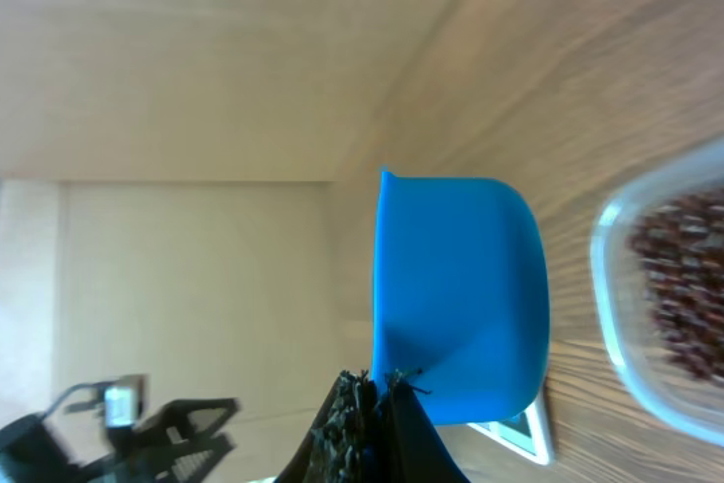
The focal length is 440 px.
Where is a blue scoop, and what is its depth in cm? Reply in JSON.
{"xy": [463, 324], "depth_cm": 10.1}
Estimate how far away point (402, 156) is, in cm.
66.9
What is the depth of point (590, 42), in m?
0.310
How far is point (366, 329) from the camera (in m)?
0.926
